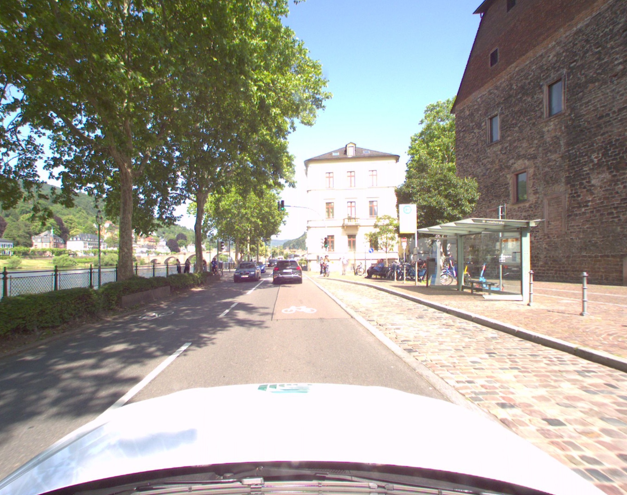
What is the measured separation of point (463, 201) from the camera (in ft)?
57.3

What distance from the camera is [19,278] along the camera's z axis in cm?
1127

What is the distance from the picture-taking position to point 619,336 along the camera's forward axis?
5.68 meters

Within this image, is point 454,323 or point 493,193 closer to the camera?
point 454,323

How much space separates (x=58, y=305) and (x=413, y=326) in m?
8.40

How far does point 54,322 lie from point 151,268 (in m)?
16.2

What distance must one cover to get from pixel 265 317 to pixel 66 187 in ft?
39.5

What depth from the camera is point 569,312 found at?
7912 millimetres

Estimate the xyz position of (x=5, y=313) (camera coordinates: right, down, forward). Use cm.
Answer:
(-626, 133, 620)

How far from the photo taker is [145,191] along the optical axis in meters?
24.1

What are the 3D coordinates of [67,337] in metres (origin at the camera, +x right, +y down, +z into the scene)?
(-5.66, 2.03, 7.14)

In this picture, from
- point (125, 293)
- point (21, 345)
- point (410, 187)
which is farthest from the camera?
point (410, 187)

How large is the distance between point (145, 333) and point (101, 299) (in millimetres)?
3771

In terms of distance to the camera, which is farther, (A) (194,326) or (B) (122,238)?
(B) (122,238)

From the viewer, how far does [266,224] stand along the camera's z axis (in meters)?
46.7

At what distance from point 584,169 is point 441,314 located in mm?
16608

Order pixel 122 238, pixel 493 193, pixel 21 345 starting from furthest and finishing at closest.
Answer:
pixel 493 193 > pixel 122 238 > pixel 21 345

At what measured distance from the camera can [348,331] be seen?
696 centimetres

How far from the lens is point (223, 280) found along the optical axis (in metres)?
27.1

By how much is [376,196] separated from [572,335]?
125ft

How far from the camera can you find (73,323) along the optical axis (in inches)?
324

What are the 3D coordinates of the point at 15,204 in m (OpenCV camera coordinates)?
(-12.84, -1.81, 13.29)

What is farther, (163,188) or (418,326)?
(163,188)
